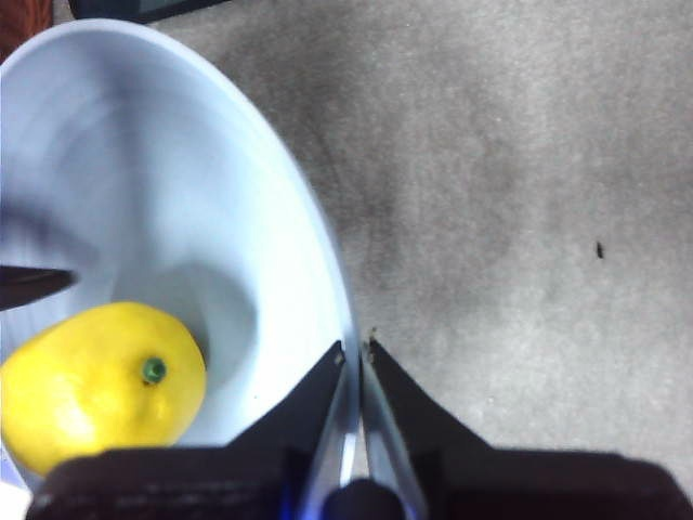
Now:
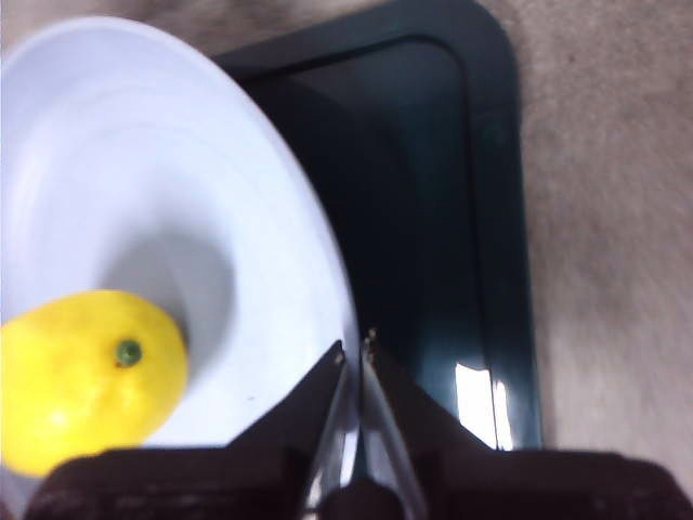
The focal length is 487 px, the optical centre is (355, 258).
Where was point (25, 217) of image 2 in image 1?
out of view
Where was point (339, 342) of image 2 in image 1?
on the gripper
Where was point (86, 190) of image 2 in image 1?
out of view
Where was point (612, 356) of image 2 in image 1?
out of view
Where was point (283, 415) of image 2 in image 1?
on the gripper
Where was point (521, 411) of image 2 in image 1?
out of view
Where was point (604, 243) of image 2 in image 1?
out of view
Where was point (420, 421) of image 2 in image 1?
on the gripper
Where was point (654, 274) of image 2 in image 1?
out of view
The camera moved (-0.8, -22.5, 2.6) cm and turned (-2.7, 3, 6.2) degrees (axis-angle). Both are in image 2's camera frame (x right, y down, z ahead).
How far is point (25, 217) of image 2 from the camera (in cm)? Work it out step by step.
In image 1: out of view, so can't triangulate
Estimated depth ≈ 19.6 cm
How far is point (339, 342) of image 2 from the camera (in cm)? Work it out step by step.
In image 1: it moves with the camera, so can't triangulate
Estimated depth ≈ 12.9 cm
